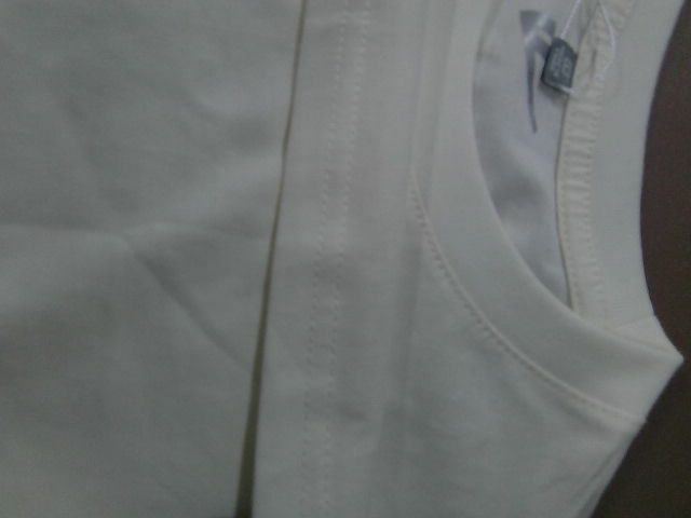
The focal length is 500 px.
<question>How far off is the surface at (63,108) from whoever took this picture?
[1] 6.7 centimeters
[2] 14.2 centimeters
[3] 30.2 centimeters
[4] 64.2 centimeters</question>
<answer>2</answer>
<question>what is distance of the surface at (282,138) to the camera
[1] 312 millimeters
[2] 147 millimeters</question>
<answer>2</answer>
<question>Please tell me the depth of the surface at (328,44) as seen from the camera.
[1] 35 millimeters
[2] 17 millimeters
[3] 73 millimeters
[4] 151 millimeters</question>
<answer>4</answer>
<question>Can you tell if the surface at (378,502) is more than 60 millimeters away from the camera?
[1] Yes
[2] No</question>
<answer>1</answer>
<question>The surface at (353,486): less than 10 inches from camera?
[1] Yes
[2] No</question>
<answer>1</answer>
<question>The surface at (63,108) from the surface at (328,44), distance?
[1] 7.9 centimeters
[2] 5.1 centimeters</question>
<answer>1</answer>
